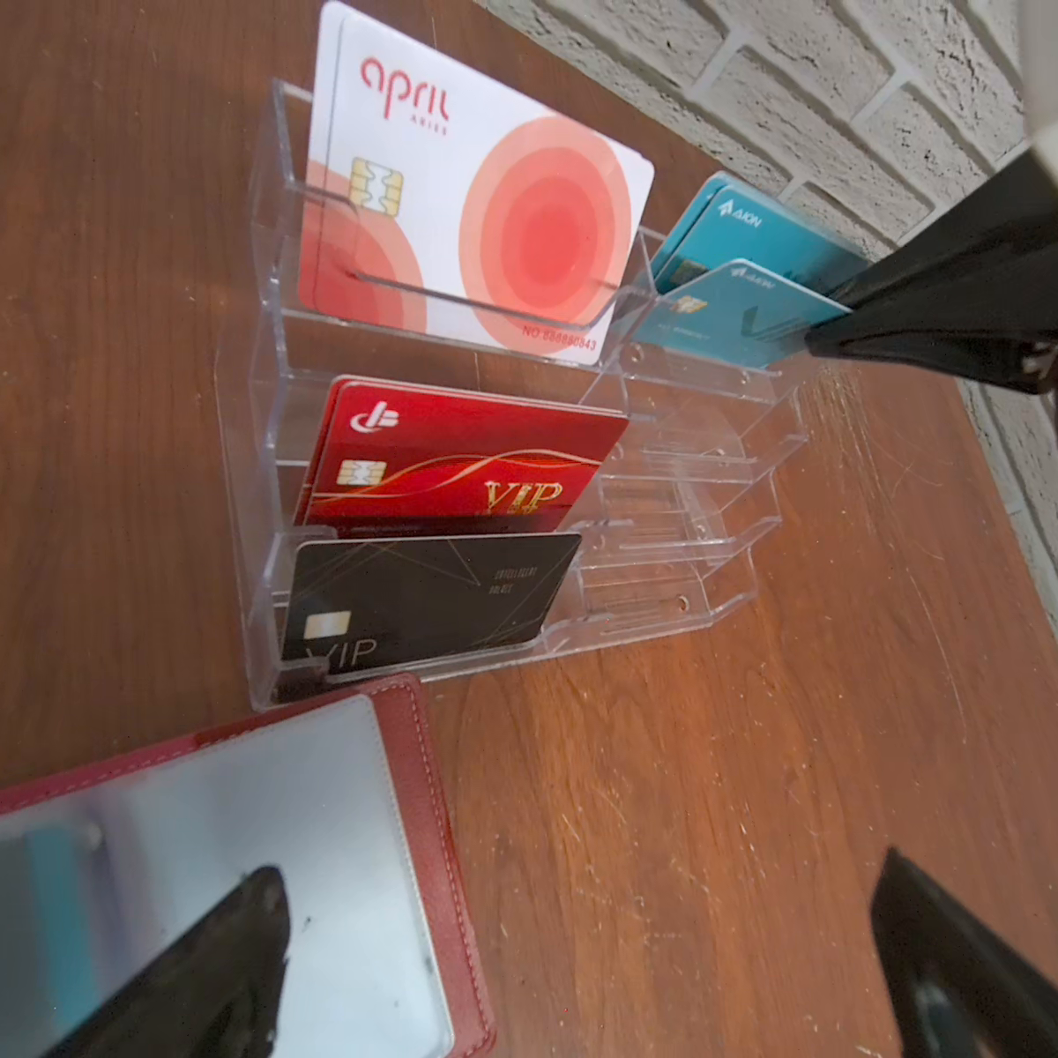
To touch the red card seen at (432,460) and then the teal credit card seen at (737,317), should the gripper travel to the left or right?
right

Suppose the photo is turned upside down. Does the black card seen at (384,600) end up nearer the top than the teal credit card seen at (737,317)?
yes

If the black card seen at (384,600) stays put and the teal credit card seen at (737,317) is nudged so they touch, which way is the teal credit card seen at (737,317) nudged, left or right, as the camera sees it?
left

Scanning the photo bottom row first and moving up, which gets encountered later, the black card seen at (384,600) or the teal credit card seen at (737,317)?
the teal credit card

